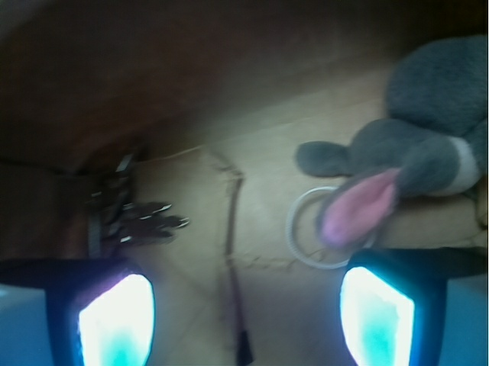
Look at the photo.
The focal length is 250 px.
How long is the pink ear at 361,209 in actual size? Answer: Somewhere around 26 millimeters.
